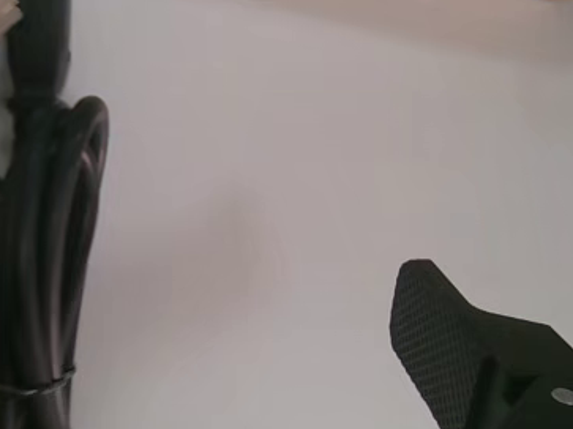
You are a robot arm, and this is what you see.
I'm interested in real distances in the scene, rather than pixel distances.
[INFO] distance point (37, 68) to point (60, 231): 45 millimeters
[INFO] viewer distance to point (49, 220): 166 millimeters
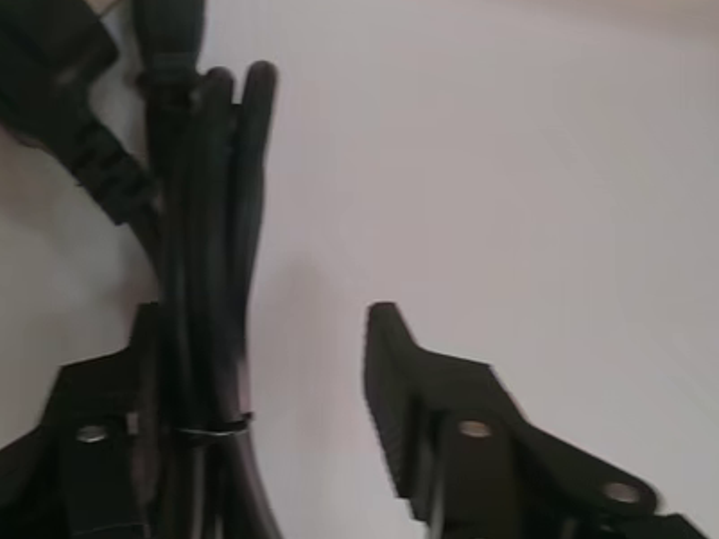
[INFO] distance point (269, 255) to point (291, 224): 10 millimeters
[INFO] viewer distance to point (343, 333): 201 millimeters
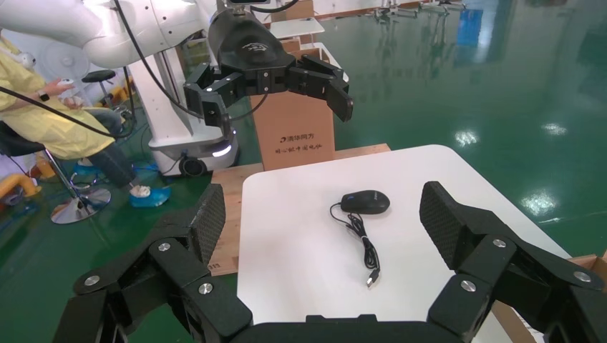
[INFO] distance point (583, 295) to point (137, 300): 124 millimeters
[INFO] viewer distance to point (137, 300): 94 millimeters
